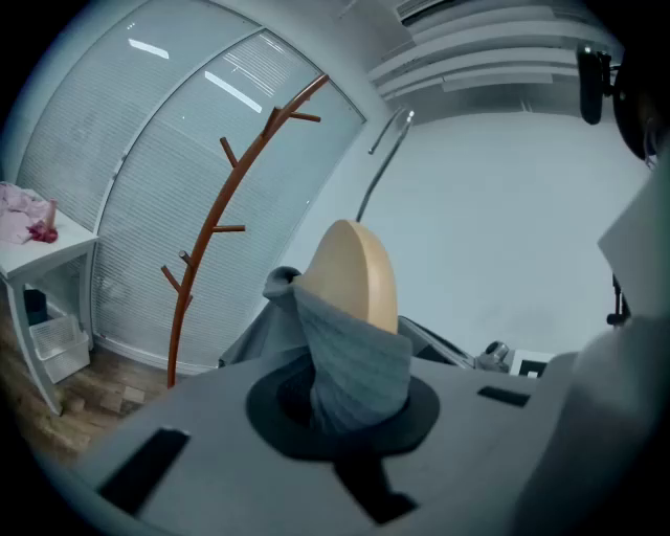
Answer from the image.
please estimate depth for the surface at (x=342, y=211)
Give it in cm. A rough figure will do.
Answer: About 123 cm.
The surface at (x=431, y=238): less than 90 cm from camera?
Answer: Yep.
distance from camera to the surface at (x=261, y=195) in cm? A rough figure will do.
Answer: About 81 cm.
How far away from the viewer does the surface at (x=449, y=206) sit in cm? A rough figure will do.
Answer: About 69 cm.
